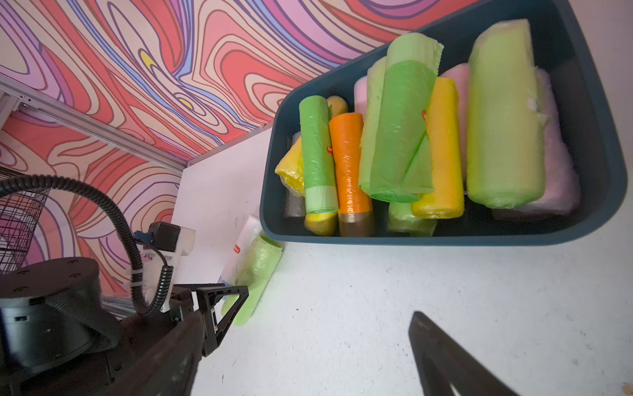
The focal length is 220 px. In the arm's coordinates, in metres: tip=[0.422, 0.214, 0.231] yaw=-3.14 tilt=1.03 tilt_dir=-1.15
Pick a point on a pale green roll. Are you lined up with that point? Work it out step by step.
Pale green roll: pixel (262, 257)
Going straight down, the gripper lands at: (410, 316)
Gap right in the image ≈ -0.200 m
Gap up in the image ≈ 0.075 m
Image right, in the arm's axes = (cos(yaw), sin(yaw)) = (cos(-3.14), sin(-3.14)) = (-1.000, -0.002)
Image up, in the arm's axes = (-sin(yaw), cos(yaw)) = (0.002, -1.000)
Move = gap right · image right + gap up · image up = -0.200 · (-1.000, -0.002) + 0.075 · (0.002, -1.000) = (0.200, -0.075) m
Goal = tip + move = (0.422, 0.214) + (0.200, -0.075) = (0.622, 0.139) m
Length of the move = √(0.200² + (-0.075)²) = 0.214 m
Lined up (within 0.02 m)? 0.214 ≥ 0.02, so no
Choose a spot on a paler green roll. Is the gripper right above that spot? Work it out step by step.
Paler green roll: pixel (319, 182)
Going straight down, the gripper lands at: (410, 316)
Gap right in the image ≈ -0.066 m
Gap up in the image ≈ 0.144 m
Image right, in the arm's axes = (cos(yaw), sin(yaw)) = (cos(-3.14), sin(-3.14)) = (-1.000, -0.002)
Image up, in the arm's axes = (-sin(yaw), cos(yaw)) = (0.002, -1.000)
Move = gap right · image right + gap up · image up = -0.066 · (-1.000, -0.002) + 0.144 · (0.002, -1.000) = (0.066, -0.144) m
Goal = tip + move = (0.422, 0.214) + (0.066, -0.144) = (0.488, 0.070) m
Length of the move = √(0.066² + (-0.144)²) = 0.158 m
Lined up (within 0.02 m)? 0.158 ≥ 0.02, so no
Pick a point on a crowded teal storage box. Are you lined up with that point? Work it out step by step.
Crowded teal storage box: pixel (561, 51)
Going straight down, the gripper lands at: (410, 316)
Gap right in the image ≈ 0.178 m
Gap up in the image ≈ 0.203 m
Image right, in the arm's axes = (cos(yaw), sin(yaw)) = (cos(-3.14), sin(-3.14)) = (-1.000, -0.002)
Image up, in the arm's axes = (-sin(yaw), cos(yaw)) = (0.002, -1.000)
Move = gap right · image right + gap up · image up = 0.178 · (-1.000, -0.002) + 0.203 · (0.002, -1.000) = (-0.178, -0.203) m
Goal = tip + move = (0.422, 0.214) + (-0.178, -0.203) = (0.244, 0.011) m
Length of the move = √((-0.178)² + (-0.203)²) = 0.270 m
Lined up (within 0.02 m)? 0.270 ≥ 0.02, so no
